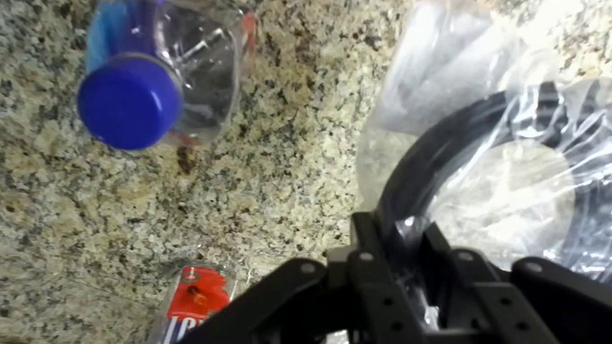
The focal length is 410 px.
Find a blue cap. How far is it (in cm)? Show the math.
Pixel: (128, 97)
Endpoints: (88, 130), (171, 76)
Apparent size = √((171 − 88)² + (130 − 76)²) = 99 px
True size ≈ 3.4 cm
Distance = focal length × true size / apparent size = 410 × 3.4 / 99 = 14.1 cm
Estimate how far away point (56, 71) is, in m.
0.300
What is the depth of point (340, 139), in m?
0.340
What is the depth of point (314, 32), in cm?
29.9
